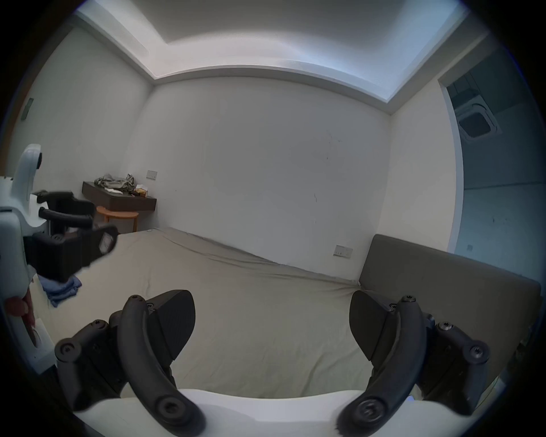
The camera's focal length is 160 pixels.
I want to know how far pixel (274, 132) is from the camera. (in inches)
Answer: 54.7 inches
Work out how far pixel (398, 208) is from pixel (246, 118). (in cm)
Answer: 163.5 centimeters
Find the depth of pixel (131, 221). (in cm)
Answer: 119.7 centimeters
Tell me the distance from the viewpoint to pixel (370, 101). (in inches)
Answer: 48.4 inches
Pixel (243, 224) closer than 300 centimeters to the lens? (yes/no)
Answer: yes
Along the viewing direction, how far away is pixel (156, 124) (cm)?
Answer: 147.1 centimeters
